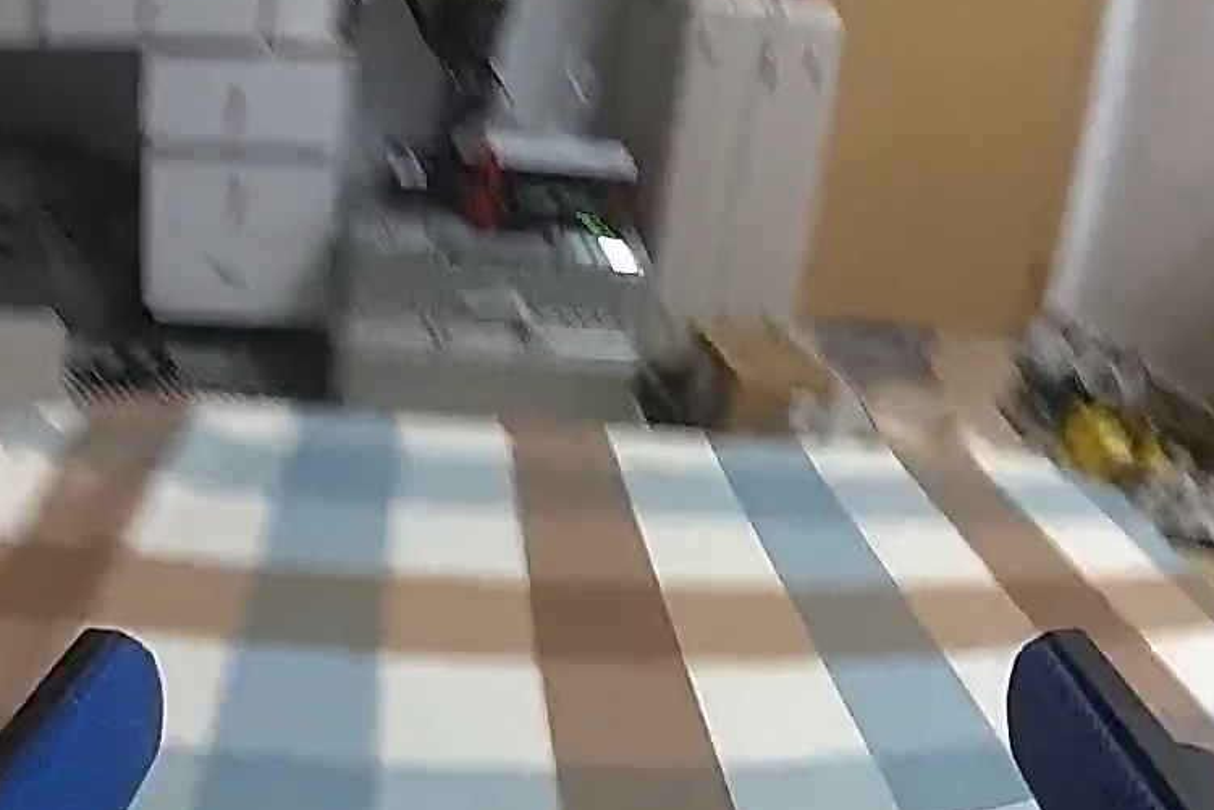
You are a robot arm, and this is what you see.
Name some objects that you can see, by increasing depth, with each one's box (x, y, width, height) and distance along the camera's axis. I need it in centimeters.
cardboard box: [690, 322, 147, 111]; 148.2 cm
white cabinet: [144, 154, 195, 173]; 161.8 cm

